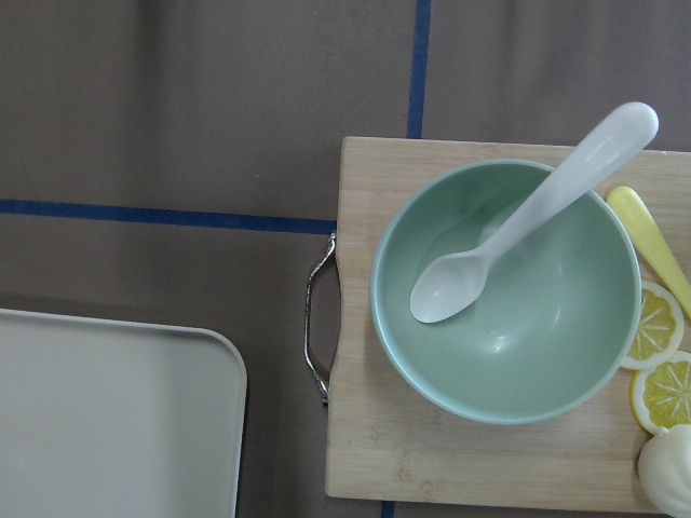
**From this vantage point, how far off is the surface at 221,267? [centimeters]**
Approx. 34.4 centimeters

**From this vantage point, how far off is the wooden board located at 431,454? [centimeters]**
Approx. 33.1 centimeters

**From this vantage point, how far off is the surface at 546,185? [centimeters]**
Approx. 25.0 centimeters

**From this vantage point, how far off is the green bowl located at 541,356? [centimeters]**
Approx. 28.6 centimeters

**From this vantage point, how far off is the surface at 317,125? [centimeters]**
Approx. 34.0 centimeters

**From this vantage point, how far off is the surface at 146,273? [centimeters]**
Approx. 34.5 centimeters

